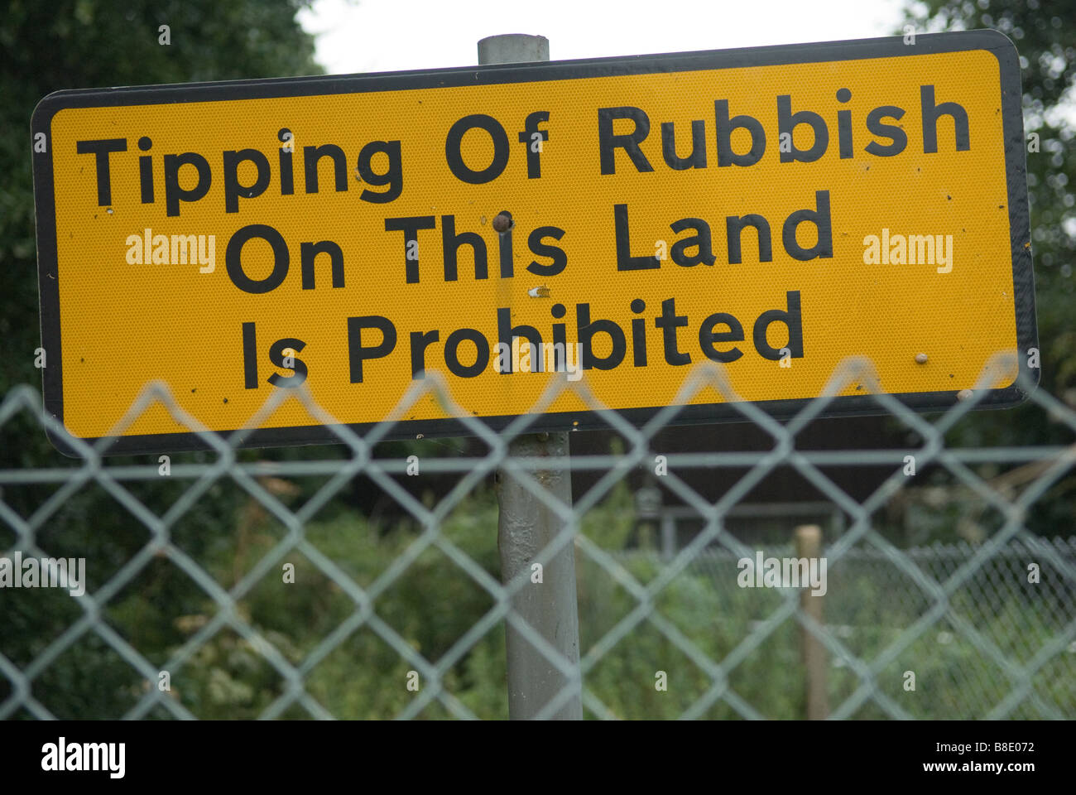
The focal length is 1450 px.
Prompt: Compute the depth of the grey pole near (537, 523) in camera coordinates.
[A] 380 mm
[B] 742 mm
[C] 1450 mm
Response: C

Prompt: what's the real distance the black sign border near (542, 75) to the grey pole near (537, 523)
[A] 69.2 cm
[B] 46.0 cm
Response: B

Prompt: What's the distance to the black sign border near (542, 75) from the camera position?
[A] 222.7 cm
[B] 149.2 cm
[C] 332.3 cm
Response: B

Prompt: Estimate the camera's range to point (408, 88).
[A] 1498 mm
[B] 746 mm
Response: A

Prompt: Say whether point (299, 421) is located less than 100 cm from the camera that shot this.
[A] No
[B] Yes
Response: A

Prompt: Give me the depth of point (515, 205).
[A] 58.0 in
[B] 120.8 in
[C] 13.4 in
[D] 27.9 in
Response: A

